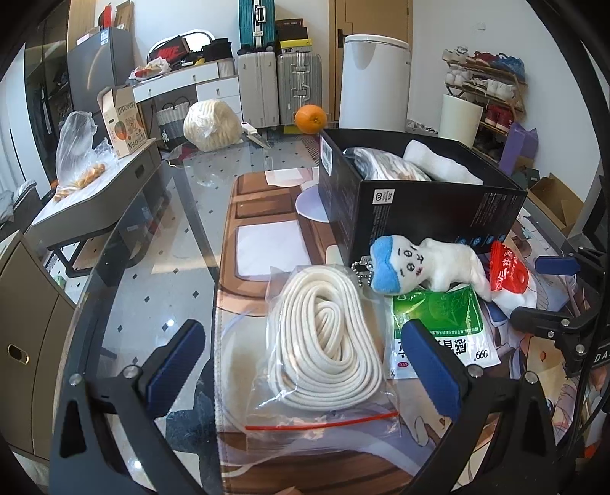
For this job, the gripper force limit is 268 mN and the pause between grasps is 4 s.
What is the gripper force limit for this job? 268 mN
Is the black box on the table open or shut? Open
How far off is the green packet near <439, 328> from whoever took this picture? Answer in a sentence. The distance from the camera to the green packet near <439, 328> comes out to 12.5 cm.
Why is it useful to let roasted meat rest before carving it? Resting helps the meat keep more of its juices when it is cut.
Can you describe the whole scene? A table with a patterned mat on it holds a coil of white cord in a clear bag, an open black box, an orange, a plush toy and a green and white packet. Dark gripper parts with blue pads come in from the edges. Behind the table are suitcases, a tall white bin, a shoe rack and a wooden door.
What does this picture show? A gripper reaches over a cluttered table holding a bagged coil of white cord, a black box, a small plush toy and some packets, with a room behind it.
